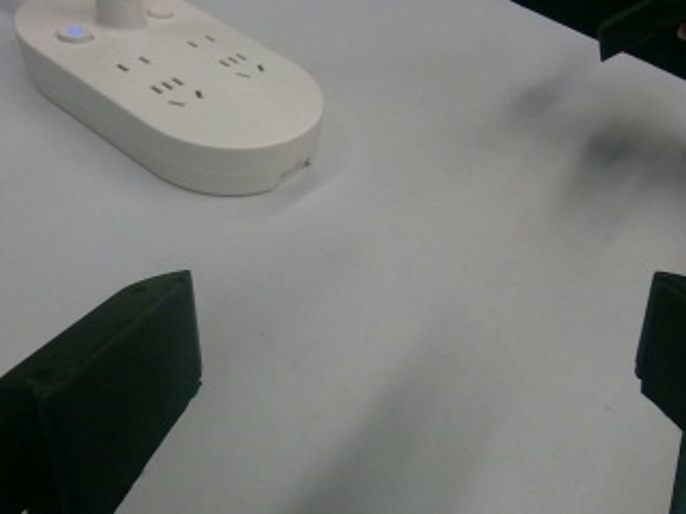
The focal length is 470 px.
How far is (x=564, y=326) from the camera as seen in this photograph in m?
0.220

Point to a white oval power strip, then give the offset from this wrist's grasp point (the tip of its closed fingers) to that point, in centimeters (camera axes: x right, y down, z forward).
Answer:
(174,97), offset (-9.8, -8.5, 11.7)

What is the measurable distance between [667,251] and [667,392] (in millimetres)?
256

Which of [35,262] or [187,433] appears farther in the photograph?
[35,262]

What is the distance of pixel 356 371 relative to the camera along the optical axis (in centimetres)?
18.7

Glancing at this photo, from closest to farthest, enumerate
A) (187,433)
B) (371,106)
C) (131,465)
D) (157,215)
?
1. (131,465)
2. (187,433)
3. (157,215)
4. (371,106)

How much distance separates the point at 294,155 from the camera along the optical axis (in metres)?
0.236

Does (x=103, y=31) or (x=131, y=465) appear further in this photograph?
(x=103, y=31)

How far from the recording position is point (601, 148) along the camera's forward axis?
338mm

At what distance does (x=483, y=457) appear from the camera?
0.172 meters

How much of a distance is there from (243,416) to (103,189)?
0.130 m

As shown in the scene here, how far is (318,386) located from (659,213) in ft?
0.867

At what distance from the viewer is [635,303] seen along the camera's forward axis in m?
0.239

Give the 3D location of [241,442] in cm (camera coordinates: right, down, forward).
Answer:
(-3.5, 6.4, 16.2)

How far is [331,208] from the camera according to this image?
243 mm

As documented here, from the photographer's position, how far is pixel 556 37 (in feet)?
1.512

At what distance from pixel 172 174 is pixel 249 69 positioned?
0.251 ft

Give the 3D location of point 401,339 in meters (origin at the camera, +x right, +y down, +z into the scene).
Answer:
(0.026, 0.036, 0.200)
